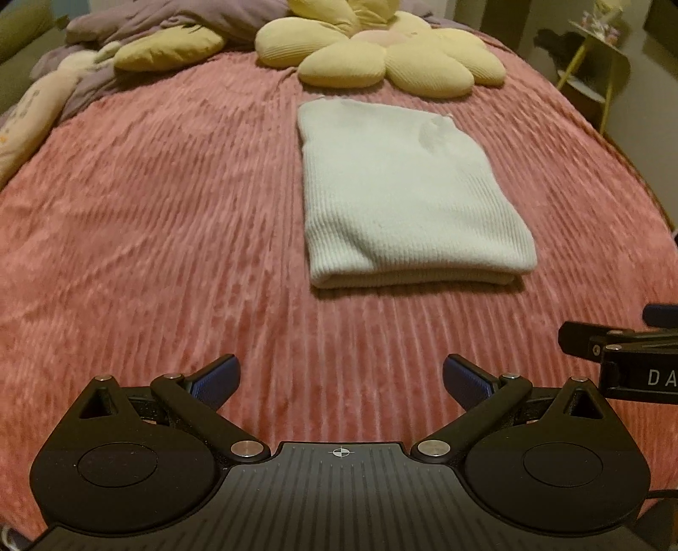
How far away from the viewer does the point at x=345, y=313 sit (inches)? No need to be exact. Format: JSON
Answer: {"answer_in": 10}
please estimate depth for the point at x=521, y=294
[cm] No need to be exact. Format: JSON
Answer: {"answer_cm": 26}
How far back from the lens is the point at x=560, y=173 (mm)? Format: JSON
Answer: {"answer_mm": 357}
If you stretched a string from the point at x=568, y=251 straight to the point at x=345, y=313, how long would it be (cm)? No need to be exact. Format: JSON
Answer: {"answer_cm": 26}
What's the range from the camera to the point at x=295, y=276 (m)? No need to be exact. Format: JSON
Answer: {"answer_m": 0.26}
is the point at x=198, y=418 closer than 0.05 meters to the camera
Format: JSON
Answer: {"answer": false}
